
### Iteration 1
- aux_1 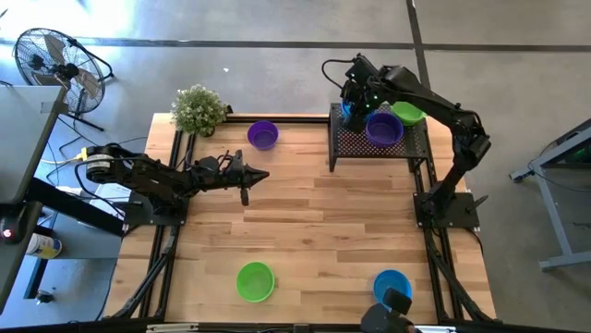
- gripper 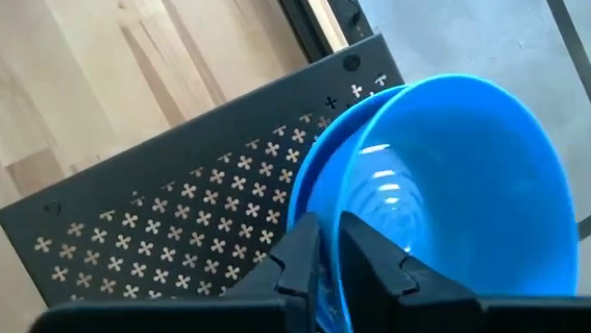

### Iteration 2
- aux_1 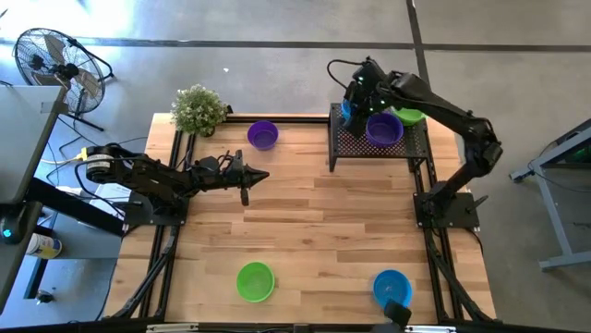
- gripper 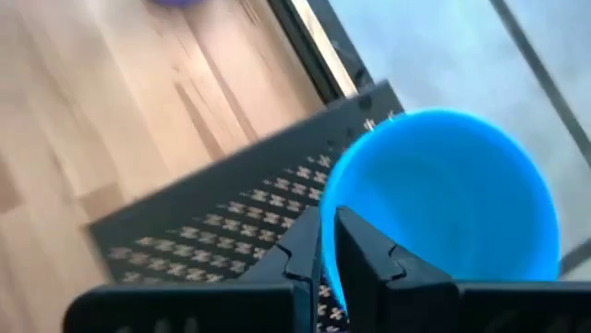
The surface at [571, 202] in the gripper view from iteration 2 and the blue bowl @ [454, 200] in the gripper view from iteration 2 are 158 cm apart.
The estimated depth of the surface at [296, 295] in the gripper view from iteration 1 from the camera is 6 cm.
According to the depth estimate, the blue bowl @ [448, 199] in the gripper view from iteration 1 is 16 cm from the camera.
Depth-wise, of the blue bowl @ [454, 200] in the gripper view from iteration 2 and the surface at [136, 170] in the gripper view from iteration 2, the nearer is the blue bowl @ [454, 200] in the gripper view from iteration 2.
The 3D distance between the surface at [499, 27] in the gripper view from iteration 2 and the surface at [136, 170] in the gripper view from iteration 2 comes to 169 cm.
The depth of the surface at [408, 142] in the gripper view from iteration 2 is 17 cm.
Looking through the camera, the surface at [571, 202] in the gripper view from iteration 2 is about 131 cm away.
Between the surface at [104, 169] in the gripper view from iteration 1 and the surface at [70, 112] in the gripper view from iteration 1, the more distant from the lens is the surface at [70, 112] in the gripper view from iteration 1.
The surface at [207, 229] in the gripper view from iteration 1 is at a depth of 18 cm.
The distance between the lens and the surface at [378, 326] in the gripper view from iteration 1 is 7 cm.
